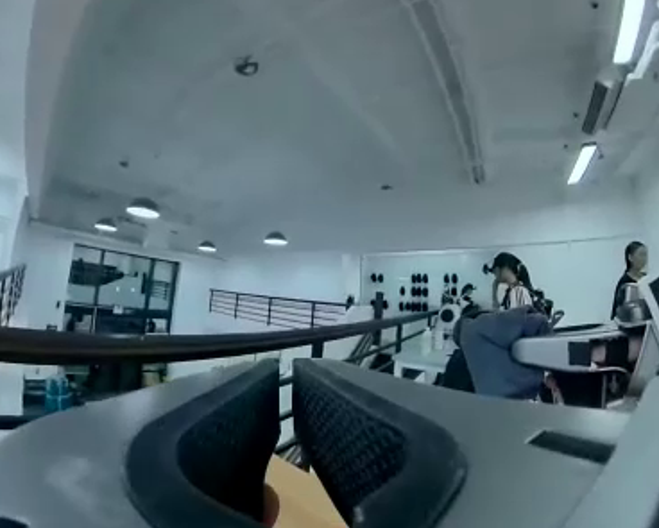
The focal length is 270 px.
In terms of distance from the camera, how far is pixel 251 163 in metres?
4.169

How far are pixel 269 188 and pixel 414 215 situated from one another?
2.934m

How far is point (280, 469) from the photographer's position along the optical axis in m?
0.584

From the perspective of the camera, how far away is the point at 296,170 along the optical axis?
4.515m

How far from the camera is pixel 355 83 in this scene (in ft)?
8.471

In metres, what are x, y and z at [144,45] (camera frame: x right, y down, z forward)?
(-1.707, -2.082, 1.685)

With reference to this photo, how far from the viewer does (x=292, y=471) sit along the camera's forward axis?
586mm

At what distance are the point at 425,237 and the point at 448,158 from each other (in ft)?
5.239

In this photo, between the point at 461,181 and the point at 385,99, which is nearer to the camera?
the point at 385,99

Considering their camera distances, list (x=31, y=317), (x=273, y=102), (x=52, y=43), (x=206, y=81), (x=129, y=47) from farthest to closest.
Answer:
(x=31, y=317), (x=273, y=102), (x=206, y=81), (x=129, y=47), (x=52, y=43)

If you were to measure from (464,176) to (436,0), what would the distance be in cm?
362.0

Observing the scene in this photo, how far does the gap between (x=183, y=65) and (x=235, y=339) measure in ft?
9.173

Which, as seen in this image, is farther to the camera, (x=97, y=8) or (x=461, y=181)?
(x=461, y=181)

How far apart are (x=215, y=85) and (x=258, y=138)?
1138 millimetres

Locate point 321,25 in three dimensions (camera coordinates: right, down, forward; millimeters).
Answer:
(14, -2058, 1838)

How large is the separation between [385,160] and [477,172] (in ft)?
5.808

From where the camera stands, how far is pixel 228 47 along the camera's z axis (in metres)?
1.941

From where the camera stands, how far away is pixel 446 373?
1.002 meters

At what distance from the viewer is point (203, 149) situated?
3624mm

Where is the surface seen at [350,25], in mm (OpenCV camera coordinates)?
(268, -2052, 1855)

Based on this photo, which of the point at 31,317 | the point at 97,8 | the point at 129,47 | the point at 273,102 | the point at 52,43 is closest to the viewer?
the point at 52,43

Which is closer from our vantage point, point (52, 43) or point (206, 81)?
point (52, 43)

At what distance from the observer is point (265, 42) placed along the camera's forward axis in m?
1.935
